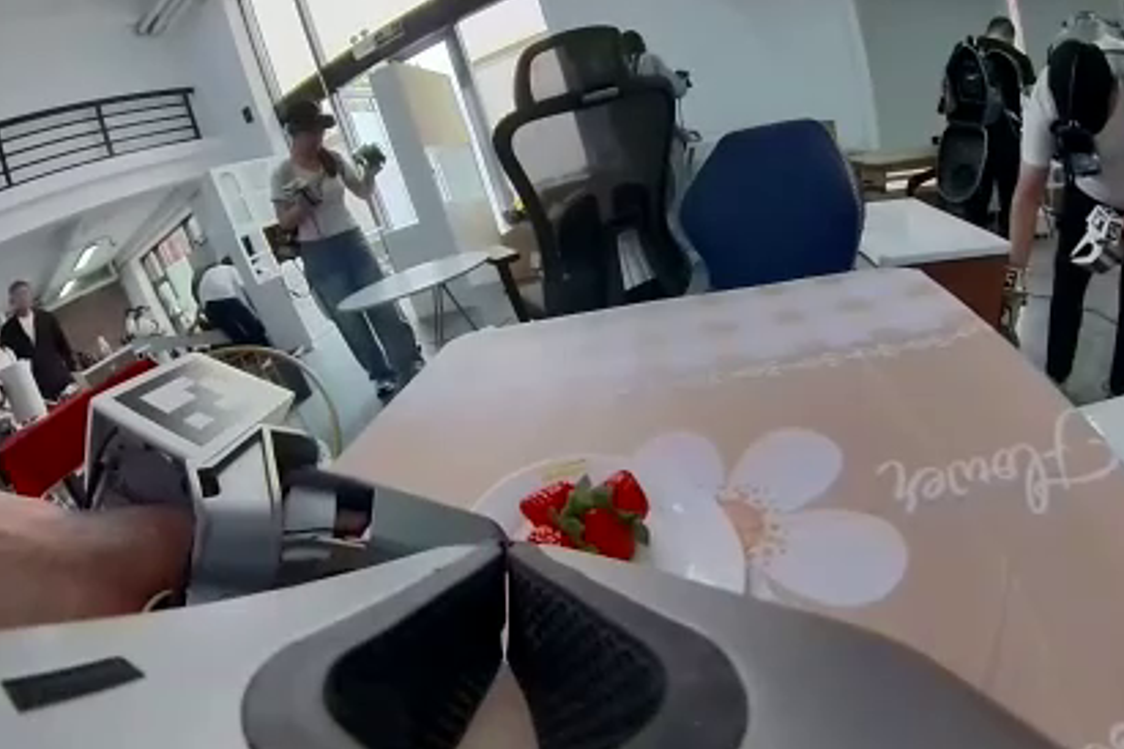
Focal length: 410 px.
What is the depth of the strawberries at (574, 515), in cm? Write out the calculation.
Actual span ~ 6.4 cm
Endpoints: (520, 515), (646, 515)
Apparent span = 646 - 520 = 126 px
Depth = focal length * actual span / apparent span = 410 * 6.4 / 126 = 20.8 cm
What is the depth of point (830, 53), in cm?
236.9
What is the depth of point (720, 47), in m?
2.668
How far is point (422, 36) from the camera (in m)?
3.616
